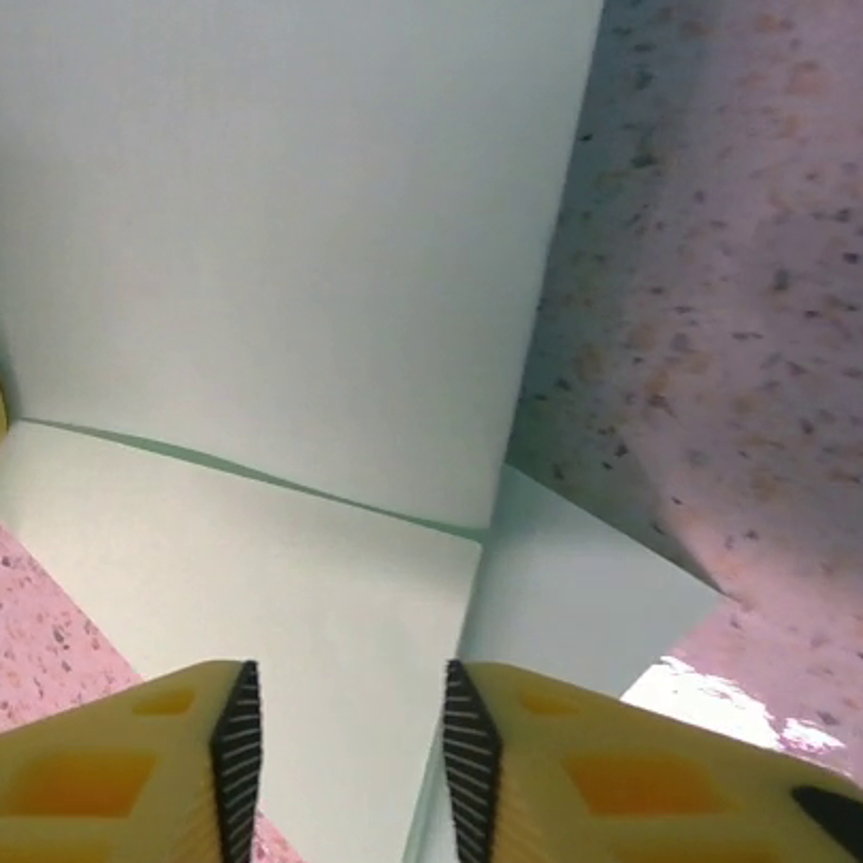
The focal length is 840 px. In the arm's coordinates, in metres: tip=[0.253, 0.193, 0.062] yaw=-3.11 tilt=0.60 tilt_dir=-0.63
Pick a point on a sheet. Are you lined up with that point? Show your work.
Sheet: at (576, 606)
Where the gripper would land if it went straight down: (509, 563)
Error right in the image ≈ 0.012 m
Error up in the image ≈ -0.005 m
Image right, in the arm's axes = (cos(yaw), sin(yaw)) = (cos(-3.11), sin(-3.11)) = (-1.000, -0.032)
Image up, in the arm's axes = (-sin(yaw), cos(yaw)) = (0.032, -1.000)
Move = error right × image right + error up × image up = 0.012 × (-1.000, -0.032) + (-0.005) × (0.032, -1.000) = (-0.012, 0.005) m
New position = tip + move = (0.253, 0.193) + (-0.012, 0.005) = (0.241, 0.198) m
Length of the move = √((-0.012)² + 0.005²) = 0.013 m
Lined up (within 0.02 m)? 0.013 < 0.02, so yes
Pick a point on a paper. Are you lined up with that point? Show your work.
Paper: at (231, 133)
Where the gripper would land if it went straight down: (509, 563)
Error right in the image ≈ -0.030 m
Error up in the image ≈ 0.069 m
Image right, in the arm's axes = (cos(yaw), sin(yaw)) = (cos(-3.11), sin(-3.11)) = (-1.000, -0.032)
Image up, in the arm's axes = (-sin(yaw), cos(yaw)) = (0.032, -1.000)
Move = error right × image right + error up × image up = -0.030 × (-1.000, -0.032) + 0.069 × (0.032, -1.000) = (0.032, -0.068) m
New position = tip + move = (0.253, 0.193) + (0.032, -0.068) = (0.285, 0.125) m
Length of the move = √(0.032² + (-0.068)²) = 0.075 m
Lined up (within 0.02 m)? 0.075 ≥ 0.02, so no
